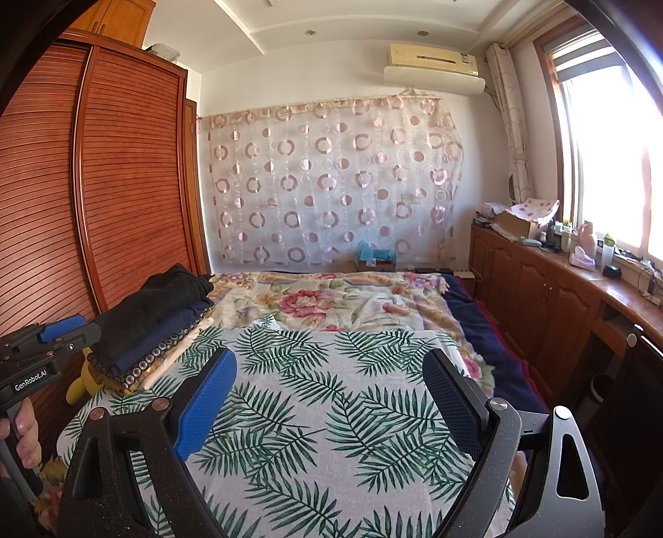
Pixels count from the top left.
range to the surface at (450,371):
0.09m
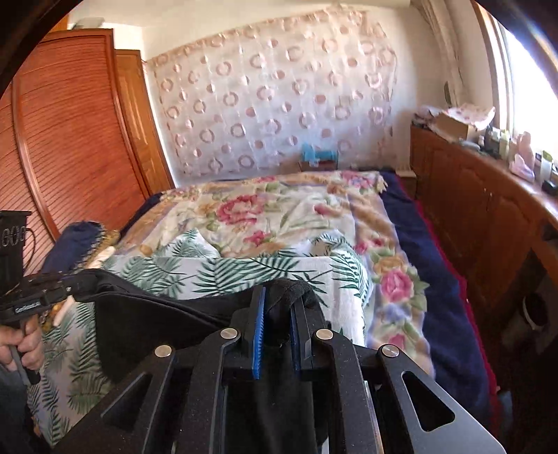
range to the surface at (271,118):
1.69m
